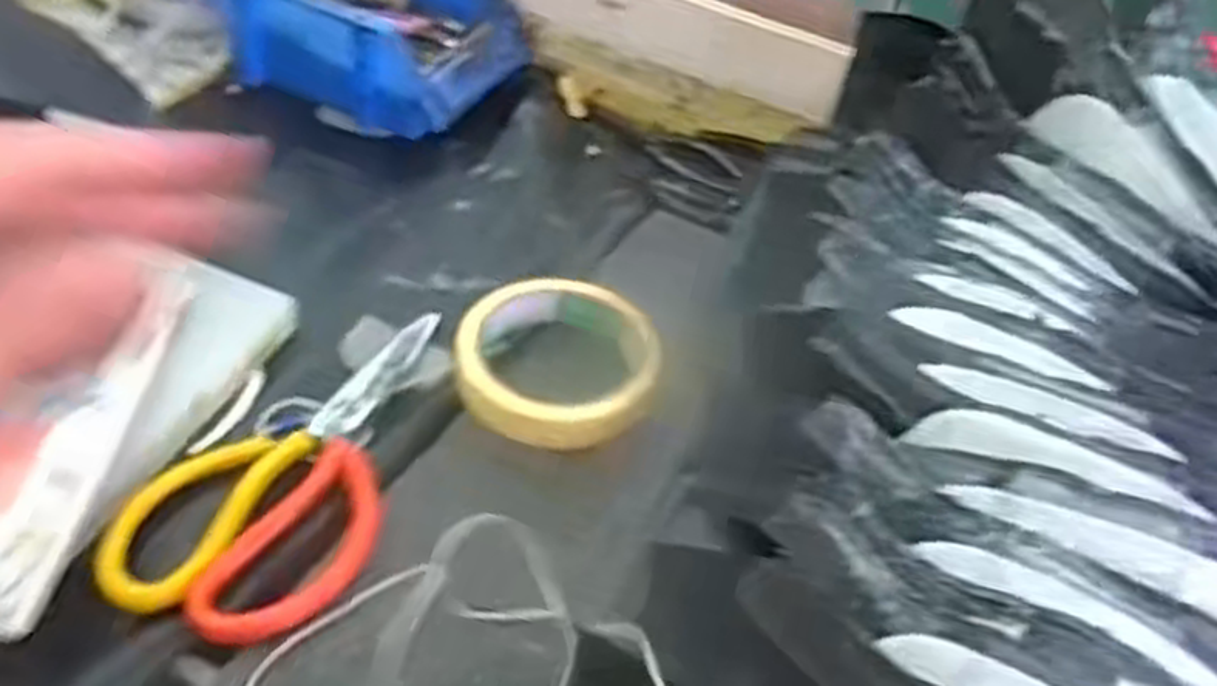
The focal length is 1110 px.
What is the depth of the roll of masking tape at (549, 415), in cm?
53.3
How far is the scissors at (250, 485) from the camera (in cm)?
49.3
